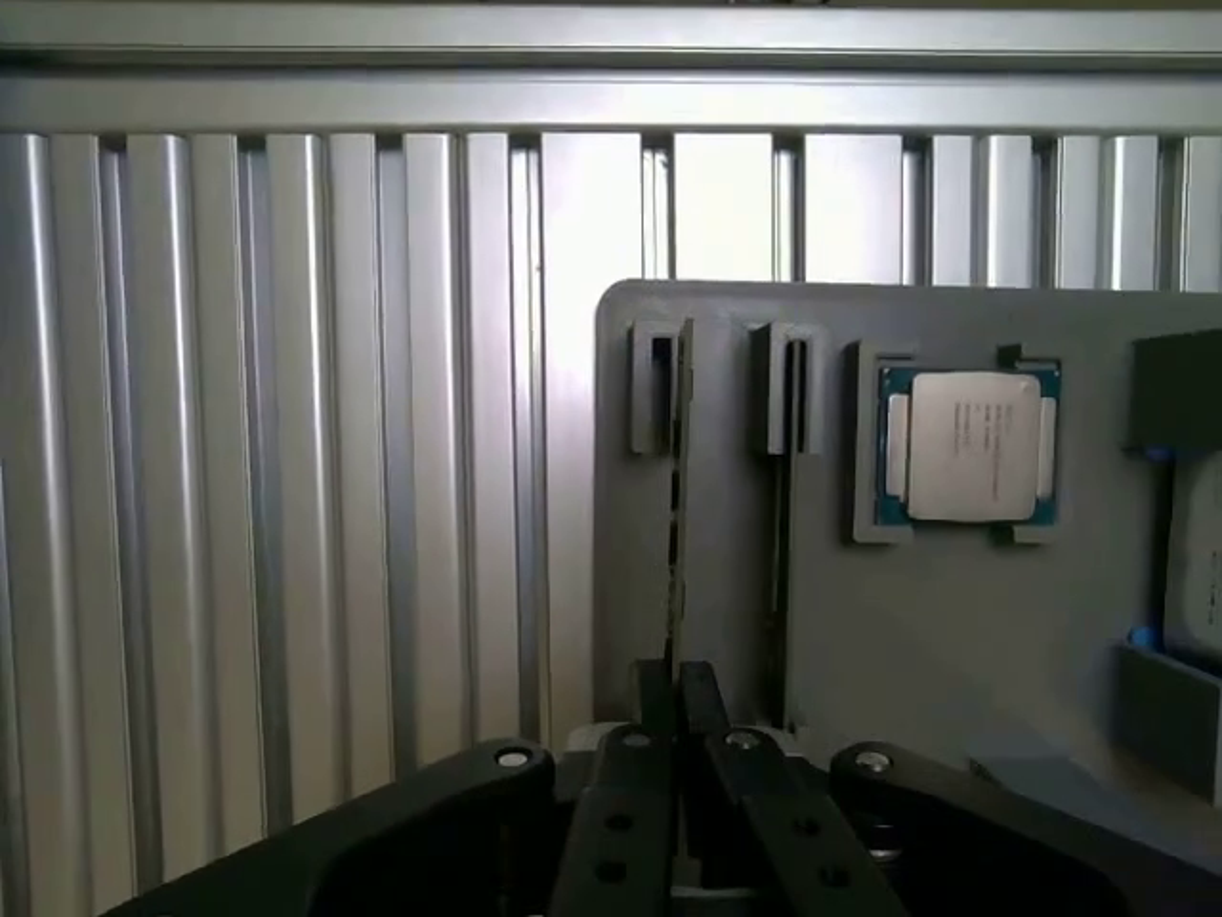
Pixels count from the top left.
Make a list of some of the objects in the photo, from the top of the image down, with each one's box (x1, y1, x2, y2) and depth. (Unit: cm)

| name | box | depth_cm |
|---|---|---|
| gray plastic board | [594, 281, 1222, 770] | 22.8 |
| black plastic bracket | [630, 321, 682, 457] | 20.3 |
| black plastic bracket | [750, 323, 832, 457] | 19.5 |
| black plastic bracket | [1127, 329, 1222, 455] | 20.9 |
| black plastic bracket | [997, 340, 1064, 544] | 21.3 |
| black plastic bracket | [846, 340, 918, 544] | 21.1 |
| silver CPU processor | [884, 371, 1056, 523] | 21.1 |

